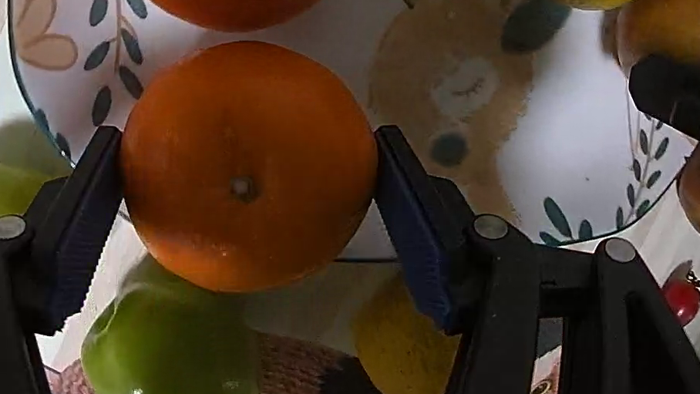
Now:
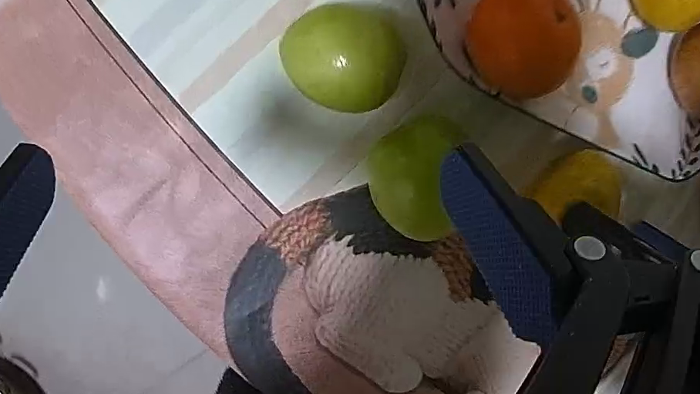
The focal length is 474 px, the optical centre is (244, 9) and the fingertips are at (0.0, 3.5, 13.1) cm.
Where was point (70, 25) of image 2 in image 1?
out of view
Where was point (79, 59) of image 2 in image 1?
out of view
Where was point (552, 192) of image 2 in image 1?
[378, 346]
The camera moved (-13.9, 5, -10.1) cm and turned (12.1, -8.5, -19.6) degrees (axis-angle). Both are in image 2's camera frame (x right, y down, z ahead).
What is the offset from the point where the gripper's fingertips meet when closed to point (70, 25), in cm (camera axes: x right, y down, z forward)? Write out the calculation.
Same point in image 1: out of view, so can't triangulate
Depth by eye ≈ 27.6 cm
Right of the camera ≈ -10.7 cm
Down from the camera ≈ 1.0 cm
From the fingertips = (right, down, depth) - fingertips = (-10.7, 1.0, 27.6) - (0.0, 3.5, 13.1) = (-10.7, -2.5, 14.5) cm
Between the fingers? no
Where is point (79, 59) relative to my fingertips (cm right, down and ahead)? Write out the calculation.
Same point in image 1: out of view, so can't triangulate
Depth by eye ≈ 27.0 cm
Right of the camera ≈ -9.9 cm
Down from the camera ≈ 3.0 cm
From the fingertips = (right, down, depth) - fingertips = (-9.9, 3.0, 27.0) - (0.0, 3.5, 13.1) = (-9.9, -0.5, 13.9) cm
Between the fingers? no
